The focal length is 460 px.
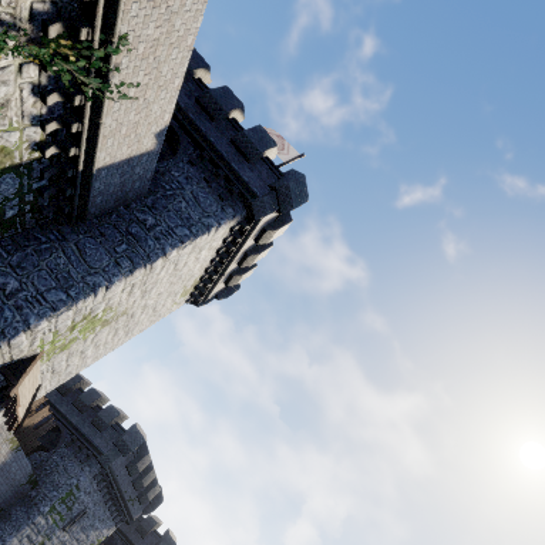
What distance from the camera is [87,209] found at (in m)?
16.6

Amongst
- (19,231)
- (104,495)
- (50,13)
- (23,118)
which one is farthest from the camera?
(104,495)

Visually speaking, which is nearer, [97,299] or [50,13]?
[50,13]

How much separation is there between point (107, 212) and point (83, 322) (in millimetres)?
4116

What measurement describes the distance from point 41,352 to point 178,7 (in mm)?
12563

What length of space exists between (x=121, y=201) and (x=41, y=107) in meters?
5.85

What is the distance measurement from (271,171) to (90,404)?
90.0 feet

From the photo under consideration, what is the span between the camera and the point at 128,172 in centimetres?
1641

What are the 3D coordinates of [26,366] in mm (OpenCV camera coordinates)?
(-8126, 3081, 16936)

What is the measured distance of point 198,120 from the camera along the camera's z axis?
21012 millimetres

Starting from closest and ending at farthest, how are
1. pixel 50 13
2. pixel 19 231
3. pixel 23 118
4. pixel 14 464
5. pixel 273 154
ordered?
pixel 50 13 → pixel 23 118 → pixel 19 231 → pixel 273 154 → pixel 14 464

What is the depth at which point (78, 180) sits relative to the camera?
49.2ft

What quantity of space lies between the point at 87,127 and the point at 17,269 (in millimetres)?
5470

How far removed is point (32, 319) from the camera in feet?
50.4

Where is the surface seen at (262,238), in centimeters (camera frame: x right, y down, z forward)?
(-42, -180, 2313)

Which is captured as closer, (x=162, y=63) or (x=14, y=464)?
(x=162, y=63)

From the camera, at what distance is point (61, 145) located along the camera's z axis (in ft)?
44.5

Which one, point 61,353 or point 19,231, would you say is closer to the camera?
point 19,231

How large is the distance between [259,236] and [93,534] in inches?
1233

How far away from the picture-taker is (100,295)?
55.2 feet

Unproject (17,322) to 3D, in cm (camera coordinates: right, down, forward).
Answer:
(-752, 143, 1512)

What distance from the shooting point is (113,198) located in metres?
17.2

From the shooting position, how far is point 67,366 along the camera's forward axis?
21.8m
